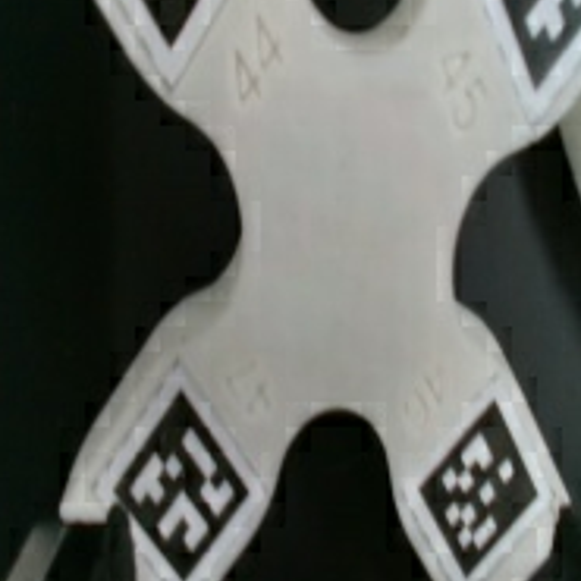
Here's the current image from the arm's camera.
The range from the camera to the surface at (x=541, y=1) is 8.2 centimetres.
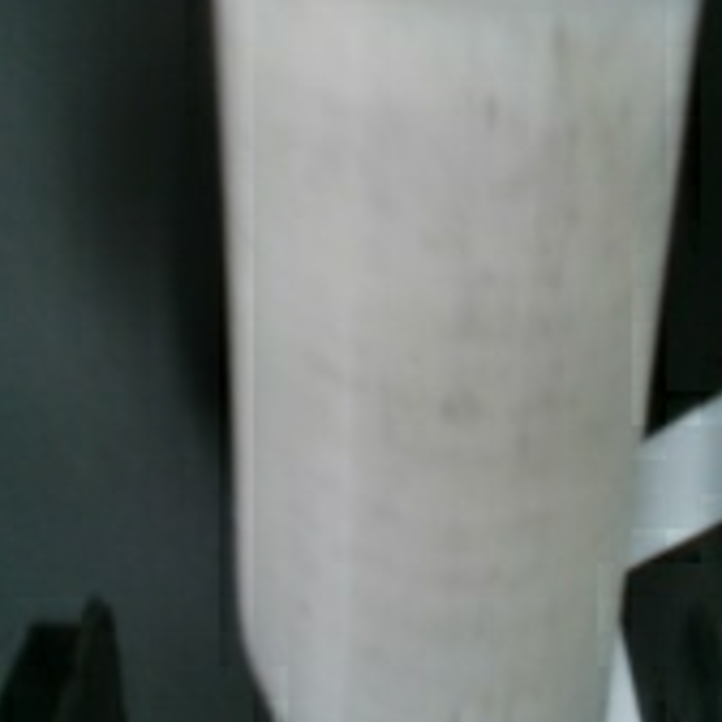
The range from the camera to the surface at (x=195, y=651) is 11.9 centimetres.
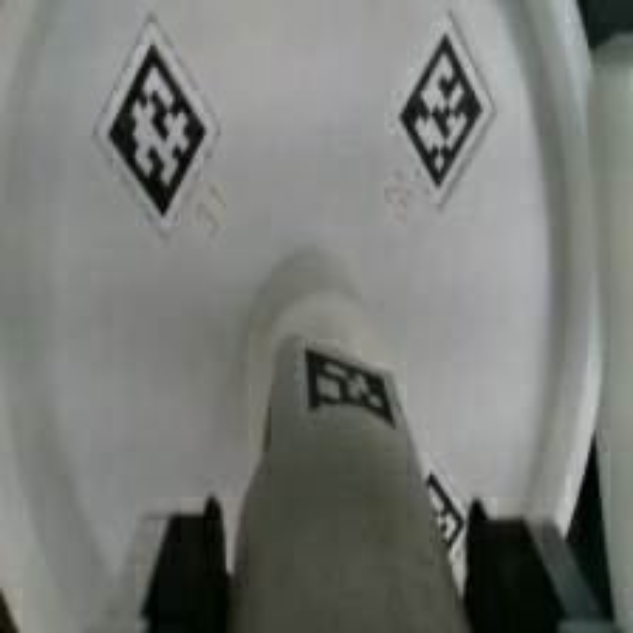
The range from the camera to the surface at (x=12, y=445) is 14.1 centimetres.
